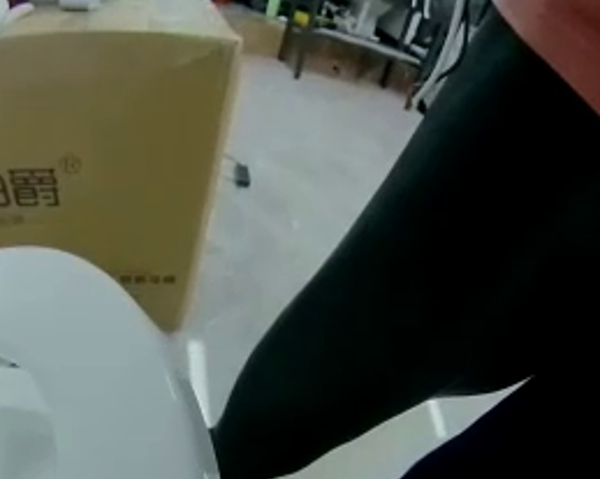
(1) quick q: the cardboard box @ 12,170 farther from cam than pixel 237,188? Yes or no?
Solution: no
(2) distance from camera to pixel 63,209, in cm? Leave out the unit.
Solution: 47.6
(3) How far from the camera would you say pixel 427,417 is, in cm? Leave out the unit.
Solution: 93.1
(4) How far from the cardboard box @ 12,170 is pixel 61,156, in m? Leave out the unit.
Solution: 0.079
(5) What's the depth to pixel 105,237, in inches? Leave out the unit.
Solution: 21.1
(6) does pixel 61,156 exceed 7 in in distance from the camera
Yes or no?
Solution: yes
